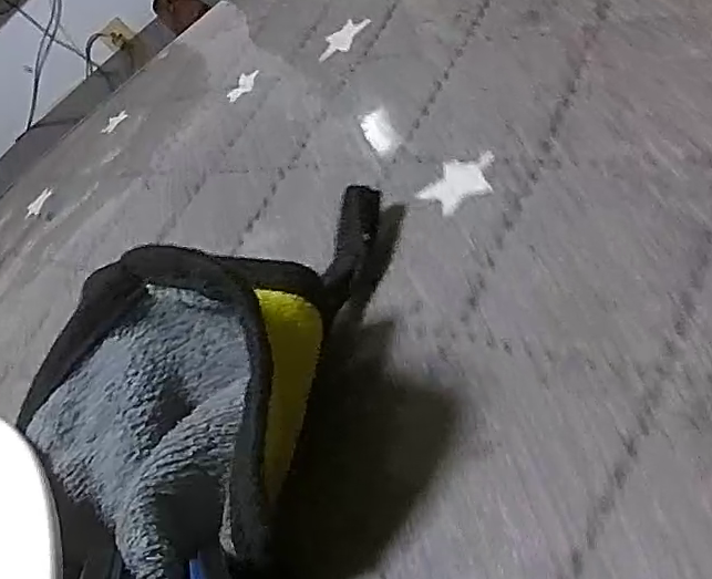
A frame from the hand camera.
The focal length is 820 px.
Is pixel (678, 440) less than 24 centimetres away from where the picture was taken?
Yes
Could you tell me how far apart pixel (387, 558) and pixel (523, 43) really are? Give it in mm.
151 millimetres
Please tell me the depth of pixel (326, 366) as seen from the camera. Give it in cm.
18.7 centimetres
